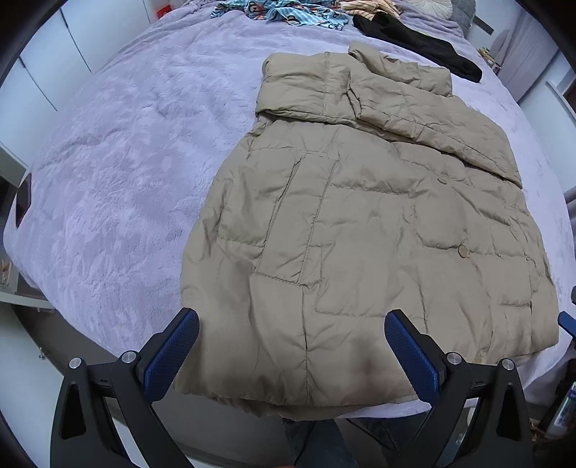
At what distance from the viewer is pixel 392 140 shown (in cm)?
25.5

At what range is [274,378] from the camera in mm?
133

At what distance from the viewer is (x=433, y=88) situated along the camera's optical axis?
11.22 inches

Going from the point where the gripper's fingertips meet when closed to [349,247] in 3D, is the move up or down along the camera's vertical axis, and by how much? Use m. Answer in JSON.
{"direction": "up", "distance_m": 0.034}

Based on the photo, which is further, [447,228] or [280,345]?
[447,228]

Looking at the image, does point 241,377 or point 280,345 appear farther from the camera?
point 280,345

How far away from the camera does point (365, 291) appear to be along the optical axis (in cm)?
16.1

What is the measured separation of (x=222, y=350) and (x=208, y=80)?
0.41m

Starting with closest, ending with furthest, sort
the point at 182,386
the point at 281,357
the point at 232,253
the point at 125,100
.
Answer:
the point at 182,386 < the point at 281,357 < the point at 232,253 < the point at 125,100

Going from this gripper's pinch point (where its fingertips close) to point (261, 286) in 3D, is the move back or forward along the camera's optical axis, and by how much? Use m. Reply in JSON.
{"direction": "forward", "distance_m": 0.037}

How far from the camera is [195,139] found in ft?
0.82

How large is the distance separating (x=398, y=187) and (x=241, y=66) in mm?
361

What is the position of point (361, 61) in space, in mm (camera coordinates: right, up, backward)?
(133, 348, -298)

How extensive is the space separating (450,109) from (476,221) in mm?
224

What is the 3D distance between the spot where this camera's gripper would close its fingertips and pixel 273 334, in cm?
3.5

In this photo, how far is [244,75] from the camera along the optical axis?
303 mm

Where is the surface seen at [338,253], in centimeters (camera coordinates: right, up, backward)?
(3.8, -0.6, -17.7)

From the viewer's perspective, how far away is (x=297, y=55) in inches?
10.52

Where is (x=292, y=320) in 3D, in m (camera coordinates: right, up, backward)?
(0.001, -0.052, -0.153)

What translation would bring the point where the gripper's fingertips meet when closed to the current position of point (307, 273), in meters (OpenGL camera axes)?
(0.013, 0.014, -0.040)

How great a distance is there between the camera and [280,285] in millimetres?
167

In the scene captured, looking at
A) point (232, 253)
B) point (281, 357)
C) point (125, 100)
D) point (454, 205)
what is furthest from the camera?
point (125, 100)

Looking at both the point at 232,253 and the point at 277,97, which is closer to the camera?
the point at 232,253

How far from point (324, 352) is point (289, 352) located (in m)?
0.02

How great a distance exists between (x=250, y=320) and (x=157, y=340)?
0.08 metres

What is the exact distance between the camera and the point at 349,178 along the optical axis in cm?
21.2

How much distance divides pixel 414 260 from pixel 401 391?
0.11 meters
